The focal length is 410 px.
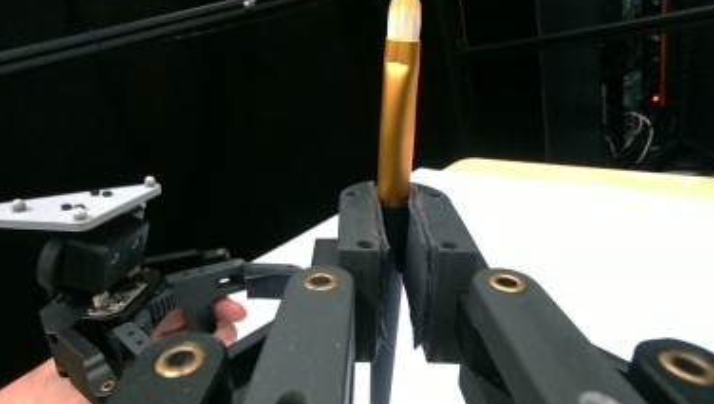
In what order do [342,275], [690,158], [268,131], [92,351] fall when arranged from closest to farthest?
[342,275]
[92,351]
[268,131]
[690,158]

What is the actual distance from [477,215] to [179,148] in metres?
0.86

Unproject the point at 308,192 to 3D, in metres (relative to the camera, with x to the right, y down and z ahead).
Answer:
(-0.153, -0.030, 1.308)

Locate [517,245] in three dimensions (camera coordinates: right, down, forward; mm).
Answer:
(151, 41, 388)

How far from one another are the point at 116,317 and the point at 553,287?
0.30 m

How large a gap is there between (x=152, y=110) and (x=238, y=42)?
0.29 m

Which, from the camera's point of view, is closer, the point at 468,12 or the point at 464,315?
the point at 464,315

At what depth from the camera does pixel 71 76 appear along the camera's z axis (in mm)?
904

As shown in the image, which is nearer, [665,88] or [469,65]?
[469,65]

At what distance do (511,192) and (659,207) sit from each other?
0.477ft

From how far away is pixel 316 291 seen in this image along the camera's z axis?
6.9cm

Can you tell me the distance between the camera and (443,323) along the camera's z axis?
0.270 feet

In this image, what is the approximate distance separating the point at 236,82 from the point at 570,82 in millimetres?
1047

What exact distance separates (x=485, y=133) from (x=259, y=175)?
33.05 inches

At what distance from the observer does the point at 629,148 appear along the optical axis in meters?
1.65

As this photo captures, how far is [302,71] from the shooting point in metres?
1.23

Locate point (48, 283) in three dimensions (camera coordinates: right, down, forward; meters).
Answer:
(-0.150, 0.040, 0.197)

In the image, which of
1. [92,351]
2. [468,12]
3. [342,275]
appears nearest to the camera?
[342,275]

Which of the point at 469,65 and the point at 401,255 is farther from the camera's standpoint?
the point at 469,65

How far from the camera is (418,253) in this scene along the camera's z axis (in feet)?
0.29

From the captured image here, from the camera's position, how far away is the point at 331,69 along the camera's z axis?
1.28 meters

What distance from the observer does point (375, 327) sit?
81 mm

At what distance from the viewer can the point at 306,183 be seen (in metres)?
1.30
